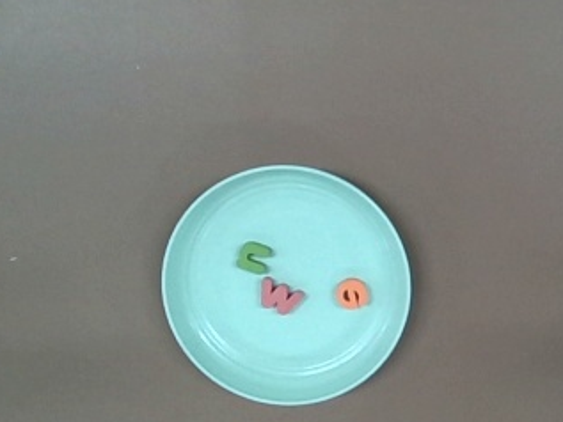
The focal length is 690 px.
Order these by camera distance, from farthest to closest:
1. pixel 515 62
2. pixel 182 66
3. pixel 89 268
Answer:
pixel 89 268
pixel 182 66
pixel 515 62

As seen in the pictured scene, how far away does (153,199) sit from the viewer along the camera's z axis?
1.910ft

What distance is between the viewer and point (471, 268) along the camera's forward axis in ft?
1.801

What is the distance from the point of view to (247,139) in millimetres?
561

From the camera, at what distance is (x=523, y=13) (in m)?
0.510

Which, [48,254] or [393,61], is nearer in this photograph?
[393,61]

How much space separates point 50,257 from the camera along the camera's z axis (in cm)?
60.5

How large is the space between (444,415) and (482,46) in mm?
309

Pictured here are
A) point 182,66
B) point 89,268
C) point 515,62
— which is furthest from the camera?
point 89,268

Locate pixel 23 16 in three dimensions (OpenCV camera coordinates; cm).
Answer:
(-19.9, -15.2, 57.3)

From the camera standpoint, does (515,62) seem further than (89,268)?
No

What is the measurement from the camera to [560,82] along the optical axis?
0.514 m

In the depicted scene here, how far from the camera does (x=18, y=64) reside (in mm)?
581

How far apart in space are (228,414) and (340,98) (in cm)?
28.7

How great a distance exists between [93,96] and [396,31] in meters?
0.247

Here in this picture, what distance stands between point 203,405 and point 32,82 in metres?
0.301

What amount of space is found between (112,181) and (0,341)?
0.176 metres

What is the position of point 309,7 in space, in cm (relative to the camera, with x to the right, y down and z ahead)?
(2.3, -15.7, 53.6)

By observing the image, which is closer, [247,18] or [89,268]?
[247,18]

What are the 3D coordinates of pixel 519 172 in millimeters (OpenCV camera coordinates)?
(190, -31, 530)

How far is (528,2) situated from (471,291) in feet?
0.766

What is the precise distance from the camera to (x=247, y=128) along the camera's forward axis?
560 mm

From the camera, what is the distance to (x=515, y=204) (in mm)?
535
